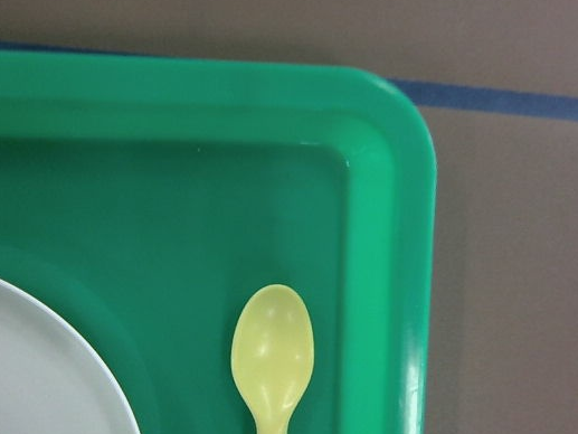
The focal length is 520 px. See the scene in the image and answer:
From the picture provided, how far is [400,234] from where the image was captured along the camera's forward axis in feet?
0.642

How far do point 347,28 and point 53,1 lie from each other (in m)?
0.116

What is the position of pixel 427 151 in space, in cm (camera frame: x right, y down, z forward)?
(5.1, -2.4, 19.1)

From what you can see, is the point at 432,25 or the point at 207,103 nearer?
the point at 207,103

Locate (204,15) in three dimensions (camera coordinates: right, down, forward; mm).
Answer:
(-34, -80, 205)

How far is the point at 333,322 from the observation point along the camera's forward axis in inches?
8.74

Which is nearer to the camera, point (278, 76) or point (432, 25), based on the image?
point (278, 76)

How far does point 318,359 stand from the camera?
0.221 m

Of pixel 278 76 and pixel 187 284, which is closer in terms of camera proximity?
pixel 278 76

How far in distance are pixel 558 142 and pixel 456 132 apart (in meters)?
0.048

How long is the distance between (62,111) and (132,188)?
1.57 inches

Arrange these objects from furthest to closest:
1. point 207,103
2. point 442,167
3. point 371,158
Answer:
point 442,167 > point 371,158 > point 207,103

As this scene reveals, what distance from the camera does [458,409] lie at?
9.35 inches

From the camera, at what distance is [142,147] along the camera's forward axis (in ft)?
0.673

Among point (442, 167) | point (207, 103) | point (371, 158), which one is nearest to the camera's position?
point (207, 103)

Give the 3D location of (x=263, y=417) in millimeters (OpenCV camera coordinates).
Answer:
(-10, 81, 210)

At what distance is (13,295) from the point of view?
192 millimetres

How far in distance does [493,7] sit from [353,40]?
0.063 m

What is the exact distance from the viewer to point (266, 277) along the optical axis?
0.217 m

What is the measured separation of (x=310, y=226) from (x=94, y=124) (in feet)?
0.308

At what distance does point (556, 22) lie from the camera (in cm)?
22.8

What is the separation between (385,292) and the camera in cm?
20.3

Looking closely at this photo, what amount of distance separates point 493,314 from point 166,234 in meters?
0.149
